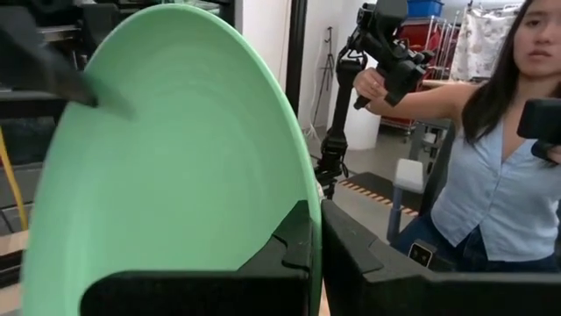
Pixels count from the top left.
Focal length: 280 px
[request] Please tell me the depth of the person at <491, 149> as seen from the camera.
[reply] Maybe 75.6 cm.
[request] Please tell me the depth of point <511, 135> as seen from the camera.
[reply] Maybe 72.9 cm.
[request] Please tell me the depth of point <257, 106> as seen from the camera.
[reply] Maybe 13.3 cm.
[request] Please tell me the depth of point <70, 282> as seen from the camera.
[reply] Maybe 18.8 cm.
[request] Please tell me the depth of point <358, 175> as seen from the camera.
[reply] Maybe 303.9 cm.
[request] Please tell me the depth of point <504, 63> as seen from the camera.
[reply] Maybe 71.7 cm.
